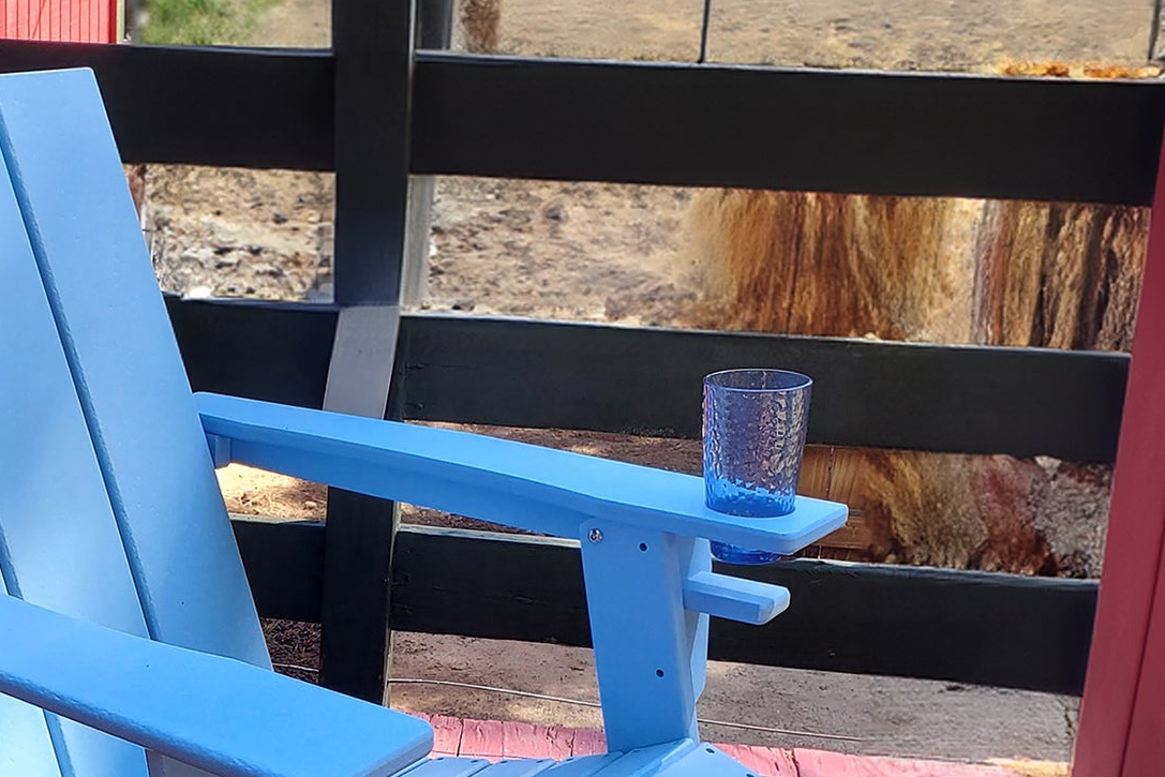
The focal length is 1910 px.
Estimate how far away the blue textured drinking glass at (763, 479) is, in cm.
157.6
